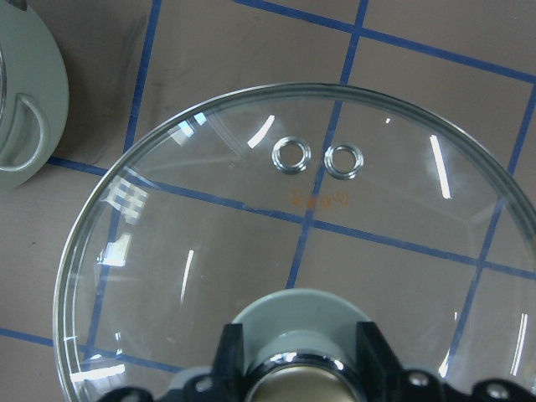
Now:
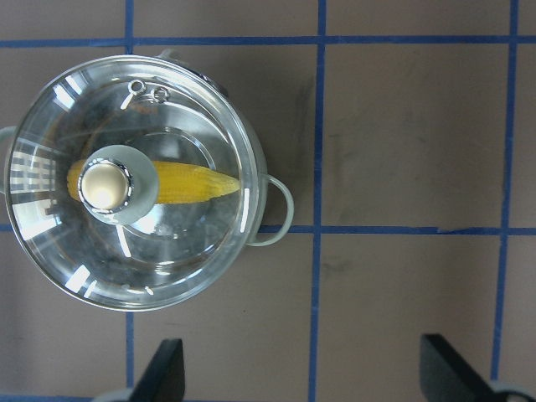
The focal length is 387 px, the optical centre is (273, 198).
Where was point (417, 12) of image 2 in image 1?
out of view
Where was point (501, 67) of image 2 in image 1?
[340, 56]
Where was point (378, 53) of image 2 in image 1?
[218, 8]
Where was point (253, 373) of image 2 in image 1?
hidden
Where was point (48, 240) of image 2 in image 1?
out of view
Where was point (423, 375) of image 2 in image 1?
on the gripper
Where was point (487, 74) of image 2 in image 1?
[324, 60]
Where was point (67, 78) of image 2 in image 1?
out of view
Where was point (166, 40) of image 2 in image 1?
out of view
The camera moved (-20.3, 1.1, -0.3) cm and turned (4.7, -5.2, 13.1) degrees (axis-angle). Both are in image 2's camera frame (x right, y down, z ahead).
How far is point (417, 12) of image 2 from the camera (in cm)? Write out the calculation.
Match in image 1: out of view, so can't triangulate
Depth by eye ≈ 49.0 cm
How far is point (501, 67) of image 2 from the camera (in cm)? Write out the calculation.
Match in image 1: (340, 56)
Lens distortion: small
With the camera's turn undone = (340, 56) rotated by (-4.7, 5.2, -13.1) degrees = (344, 74)
Disparity in x = 344 − 501 = -157 px
Pixels from centre = 344 − 273 = 71 px
Depth = (focal length × move right − pixels from centre × move ahead) / disparity = (387 × (-20.3) − 71 × (-0.3)) / (-157) = (-7856.1 − (-21.3)) / (-157) = -7834.8 / (-157) = 49.9 cm
